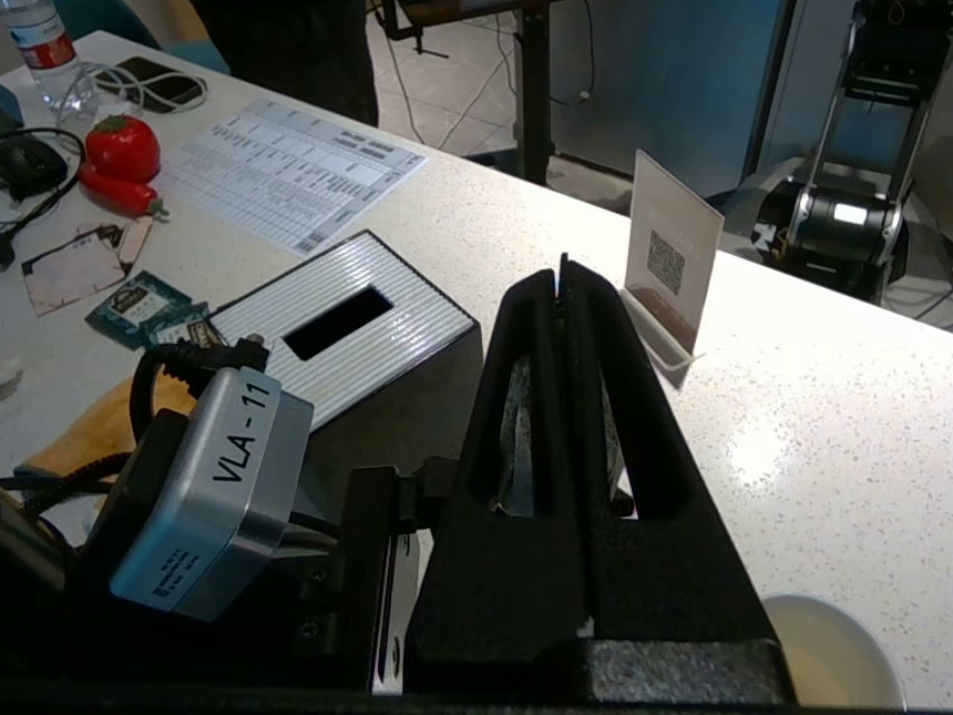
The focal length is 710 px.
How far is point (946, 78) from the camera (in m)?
1.48
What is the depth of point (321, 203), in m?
0.82
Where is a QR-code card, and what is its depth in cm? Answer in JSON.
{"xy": [145, 297], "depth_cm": 71.5}
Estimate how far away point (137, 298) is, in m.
0.72
